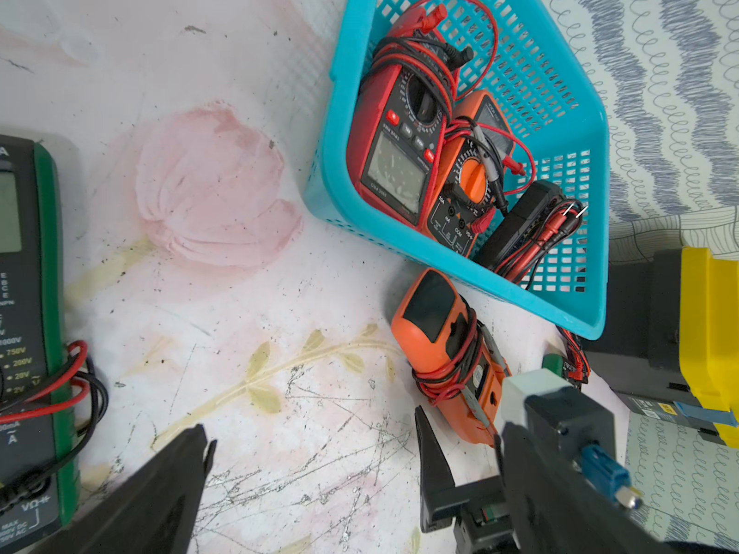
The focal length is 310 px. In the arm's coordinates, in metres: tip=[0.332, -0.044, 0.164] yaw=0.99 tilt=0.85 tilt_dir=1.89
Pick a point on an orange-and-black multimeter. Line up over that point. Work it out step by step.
Orange-and-black multimeter: at (459, 368)
Spot straight below the gripper: (231, 378)
Gap right in the picture ≈ 0.179 m
Gap up in the picture ≈ -0.002 m
Picture right, in the arm's axes = (cos(yaw), sin(yaw)) = (cos(0.99), sin(0.99)) = (0.549, 0.836)
Picture up, in the arm's axes = (-sin(yaw), cos(yaw)) = (-0.836, 0.549)
Move = gap right × picture right + gap up × picture up = 0.179 × (0.549, 0.836) + (-0.002) × (-0.836, 0.549) = (0.100, 0.149) m
New position = tip + move = (0.332, -0.044) + (0.100, 0.149) = (0.432, 0.105) m
Distance to move = √(0.100² + 0.149²) = 0.179 m
Lined up before moving (within 0.02 m)? 0.179 ≥ 0.02, so no
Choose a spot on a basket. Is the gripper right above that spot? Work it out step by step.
Basket: at (536, 81)
Spot straight below the gripper: (231, 378)
Gap right in the picture ≈ 0.283 m
Gap up in the picture ≈ 0.279 m
Picture right, in the arm's axes = (cos(yaw), sin(yaw)) = (cos(0.99), sin(0.99)) = (0.549, 0.836)
Picture up, in the arm's axes = (-sin(yaw), cos(yaw)) = (-0.836, 0.549)
Move = gap right × picture right + gap up × picture up = 0.283 × (0.549, 0.836) + 0.279 × (-0.836, 0.549) = (-0.078, 0.390) m
New position = tip + move = (0.332, -0.044) + (-0.078, 0.390) = (0.254, 0.346) m
Distance to move = √((-0.078)² + 0.390²) = 0.398 m
Lined up (within 0.02 m)? 0.398 ≥ 0.02, so no
